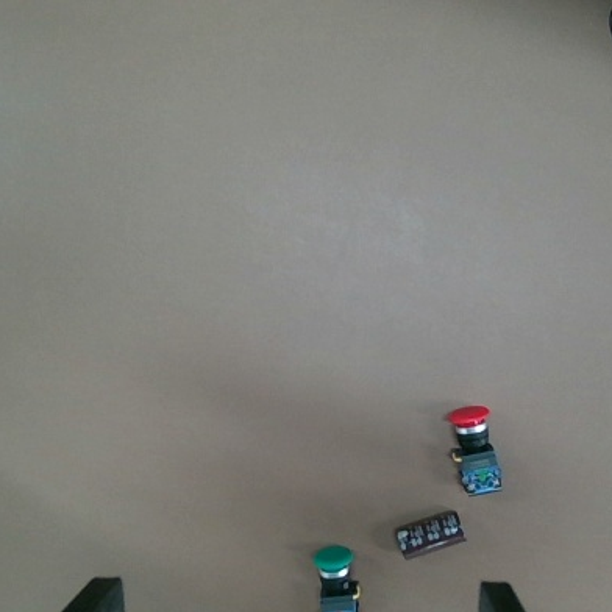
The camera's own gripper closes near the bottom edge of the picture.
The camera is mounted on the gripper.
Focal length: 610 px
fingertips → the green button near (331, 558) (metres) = 0.430
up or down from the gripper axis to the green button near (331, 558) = down
